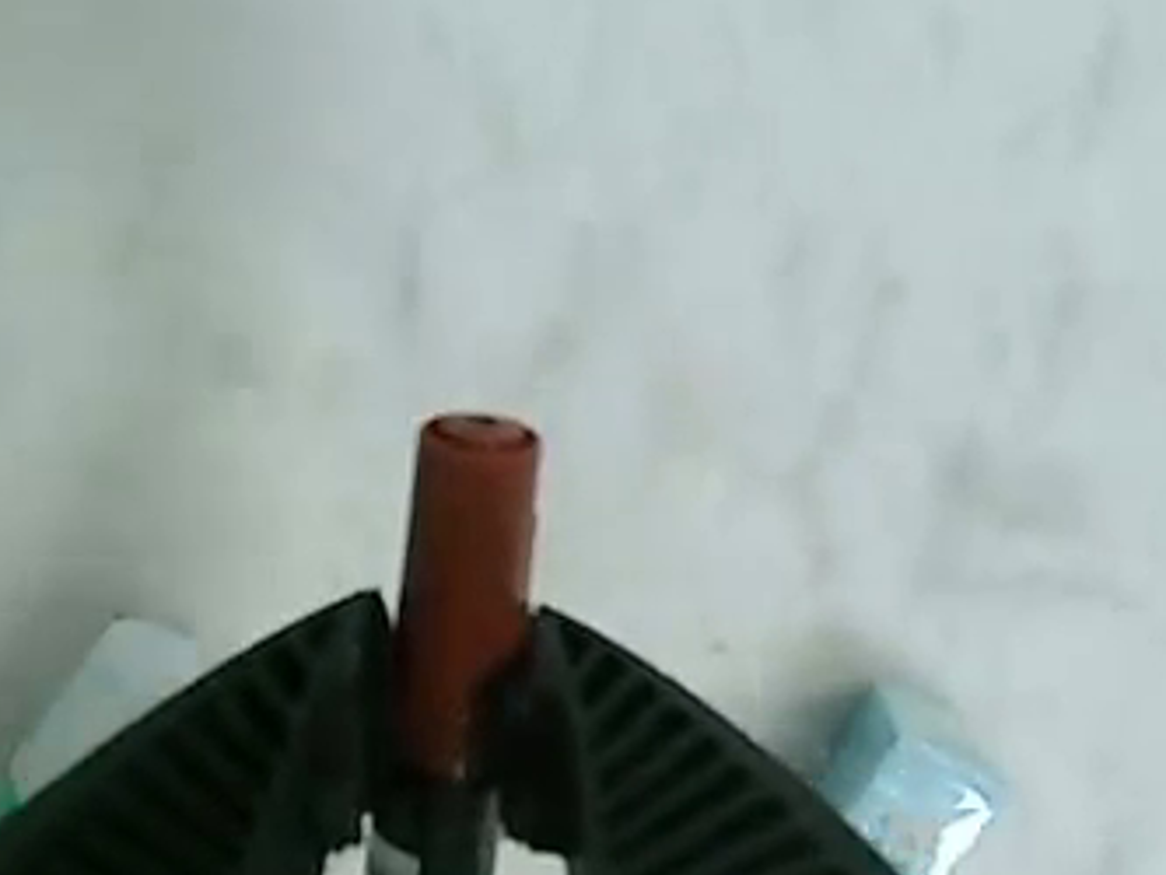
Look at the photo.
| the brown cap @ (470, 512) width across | 10 millimetres |
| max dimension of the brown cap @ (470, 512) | 30 millimetres |
